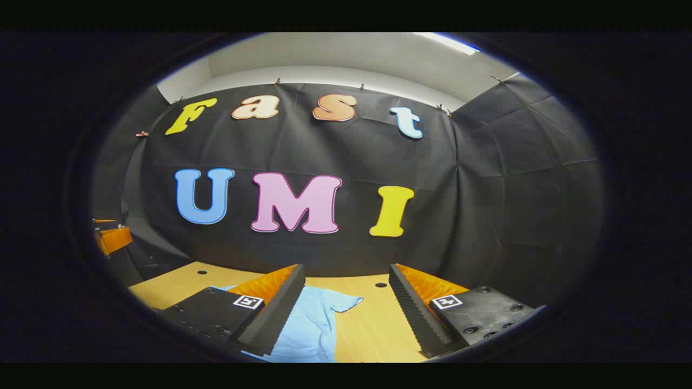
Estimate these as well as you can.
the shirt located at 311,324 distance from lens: 36.0 centimetres
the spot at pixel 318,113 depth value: 72.9 centimetres
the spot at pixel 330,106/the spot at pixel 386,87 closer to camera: The spot at pixel 330,106
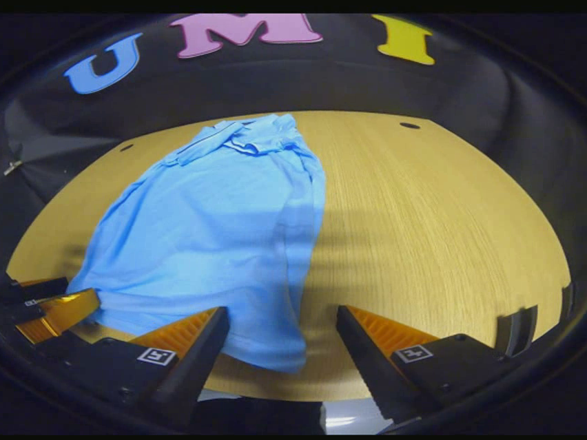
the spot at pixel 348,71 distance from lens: 52.3 centimetres
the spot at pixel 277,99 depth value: 63.2 centimetres
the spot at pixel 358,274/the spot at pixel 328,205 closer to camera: The spot at pixel 358,274
